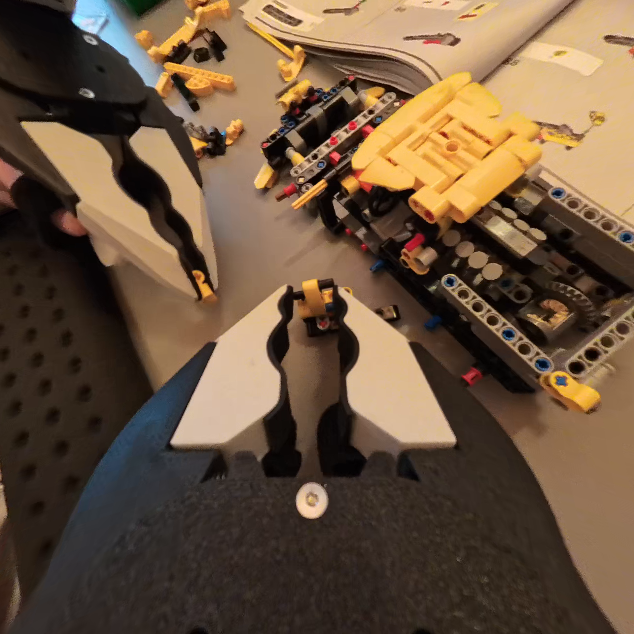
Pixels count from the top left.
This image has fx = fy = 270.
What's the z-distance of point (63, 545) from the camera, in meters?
0.047

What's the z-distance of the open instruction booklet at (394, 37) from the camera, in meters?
0.196

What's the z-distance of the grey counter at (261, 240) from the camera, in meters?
0.198

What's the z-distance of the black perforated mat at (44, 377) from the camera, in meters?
0.173

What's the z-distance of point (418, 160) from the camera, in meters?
0.115

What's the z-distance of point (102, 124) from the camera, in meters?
0.147

